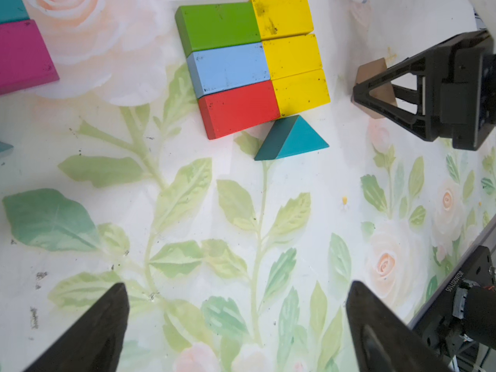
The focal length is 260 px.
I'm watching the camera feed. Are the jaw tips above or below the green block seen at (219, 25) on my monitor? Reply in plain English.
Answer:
The jaw tips appear below the green block seen at (219, 25) in the image.
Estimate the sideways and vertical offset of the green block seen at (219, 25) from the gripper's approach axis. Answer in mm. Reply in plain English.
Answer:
In the gripper's own frame, pointing the fingers straight at the green block seen at (219, 25) calls for a shift of 16 mm to the left and 77 mm up.
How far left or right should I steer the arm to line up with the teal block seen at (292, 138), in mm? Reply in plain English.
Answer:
Measured sideways from the fingers, the position of the teal block seen at (292, 138) is 40 mm to the right.
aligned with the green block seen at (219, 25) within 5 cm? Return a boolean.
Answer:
false
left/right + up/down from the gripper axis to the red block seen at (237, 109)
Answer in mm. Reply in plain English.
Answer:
Aligning the claw with the red block seen at (237, 109) in the tool frame takes 3 mm to the left and 24 mm up.
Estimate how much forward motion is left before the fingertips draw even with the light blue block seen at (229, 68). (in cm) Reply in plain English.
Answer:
The gripper's remaining advance to be level with the light blue block seen at (229, 68) is 13.9 cm.
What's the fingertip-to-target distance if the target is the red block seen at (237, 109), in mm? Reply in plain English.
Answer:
Distance from the claw tips to the red block seen at (237, 109) is estimated at 130 mm.
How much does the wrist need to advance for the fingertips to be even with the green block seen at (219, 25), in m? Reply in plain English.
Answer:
The along-axis distance from the fingertips to the green block seen at (219, 25) works out to 0.151 m.
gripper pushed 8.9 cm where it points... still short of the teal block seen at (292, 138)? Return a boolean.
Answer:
true
